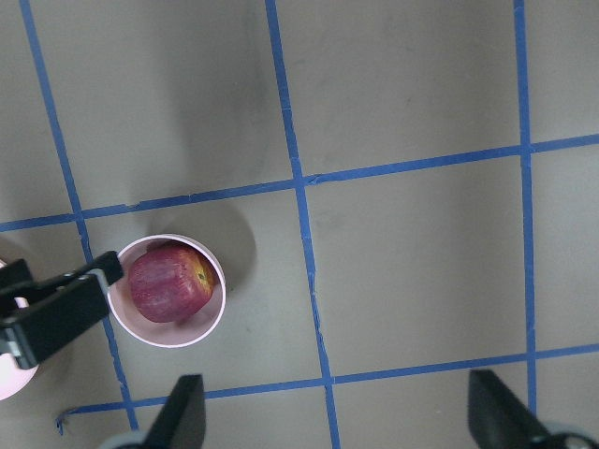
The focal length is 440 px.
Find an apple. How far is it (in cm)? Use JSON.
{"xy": [171, 280], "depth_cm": 42.2}
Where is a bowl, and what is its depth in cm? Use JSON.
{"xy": [178, 334], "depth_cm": 46.4}
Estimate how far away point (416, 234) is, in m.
0.470
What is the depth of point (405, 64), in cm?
43.3
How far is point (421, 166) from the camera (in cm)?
45.4
